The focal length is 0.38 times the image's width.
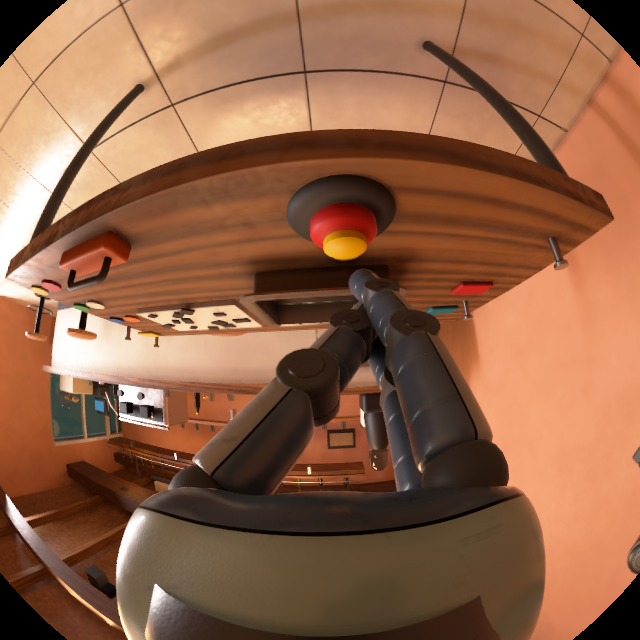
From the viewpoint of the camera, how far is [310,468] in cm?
325.4

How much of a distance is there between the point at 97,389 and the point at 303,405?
4.704m

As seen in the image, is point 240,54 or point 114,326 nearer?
point 240,54

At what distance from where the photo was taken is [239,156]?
183 mm

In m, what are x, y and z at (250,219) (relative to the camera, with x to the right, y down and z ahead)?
(-0.078, -0.112, 0.251)

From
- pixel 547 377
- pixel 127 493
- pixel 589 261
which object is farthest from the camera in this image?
pixel 127 493

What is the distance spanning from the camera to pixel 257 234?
0.282m

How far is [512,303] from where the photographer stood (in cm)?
138.0

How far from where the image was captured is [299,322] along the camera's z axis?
1.778ft

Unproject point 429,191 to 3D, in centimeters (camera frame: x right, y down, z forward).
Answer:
(11.1, -13.1, 20.9)

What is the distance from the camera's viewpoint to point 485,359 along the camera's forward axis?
175.9cm

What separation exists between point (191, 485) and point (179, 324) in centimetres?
71.2

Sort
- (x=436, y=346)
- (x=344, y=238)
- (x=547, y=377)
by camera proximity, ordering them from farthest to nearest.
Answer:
(x=547, y=377) > (x=344, y=238) > (x=436, y=346)

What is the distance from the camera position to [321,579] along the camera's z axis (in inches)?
0.65

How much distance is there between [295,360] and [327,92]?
42.52 inches

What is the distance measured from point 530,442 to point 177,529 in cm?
194.6

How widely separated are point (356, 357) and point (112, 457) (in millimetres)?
7615

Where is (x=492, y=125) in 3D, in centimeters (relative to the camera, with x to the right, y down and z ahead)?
(81.5, -91.9, 69.1)

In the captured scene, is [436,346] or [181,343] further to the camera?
[181,343]

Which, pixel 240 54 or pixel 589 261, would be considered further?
pixel 589 261

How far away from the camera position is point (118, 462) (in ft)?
13.246

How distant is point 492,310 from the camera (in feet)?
5.393

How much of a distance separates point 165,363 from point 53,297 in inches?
77.95
